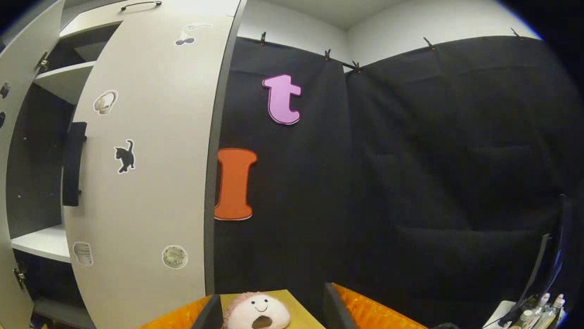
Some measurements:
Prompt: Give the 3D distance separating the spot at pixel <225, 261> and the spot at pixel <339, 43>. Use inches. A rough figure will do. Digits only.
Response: 80

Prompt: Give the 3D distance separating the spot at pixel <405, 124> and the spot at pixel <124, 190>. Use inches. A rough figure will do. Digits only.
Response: 40

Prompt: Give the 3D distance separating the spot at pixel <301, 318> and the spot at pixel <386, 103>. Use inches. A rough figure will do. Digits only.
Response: 43

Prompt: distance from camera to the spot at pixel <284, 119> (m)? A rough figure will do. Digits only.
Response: 0.99

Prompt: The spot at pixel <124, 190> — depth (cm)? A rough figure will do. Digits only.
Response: 27

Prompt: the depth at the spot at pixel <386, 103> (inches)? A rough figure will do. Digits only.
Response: 39

